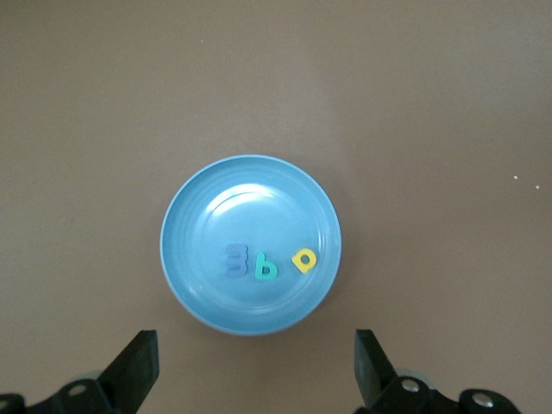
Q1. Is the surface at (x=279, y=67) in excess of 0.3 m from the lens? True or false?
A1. True.

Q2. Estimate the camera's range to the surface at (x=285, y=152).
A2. About 0.392 m.

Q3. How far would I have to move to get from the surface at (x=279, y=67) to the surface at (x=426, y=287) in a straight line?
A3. About 0.317 m.

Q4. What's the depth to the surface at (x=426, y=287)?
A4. About 0.404 m.

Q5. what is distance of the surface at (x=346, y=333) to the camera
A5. About 0.398 m.

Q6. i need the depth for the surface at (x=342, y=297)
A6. About 0.398 m.

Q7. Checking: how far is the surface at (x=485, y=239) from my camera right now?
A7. About 0.407 m.

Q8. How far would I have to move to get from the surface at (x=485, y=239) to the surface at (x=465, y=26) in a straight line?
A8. About 0.261 m.

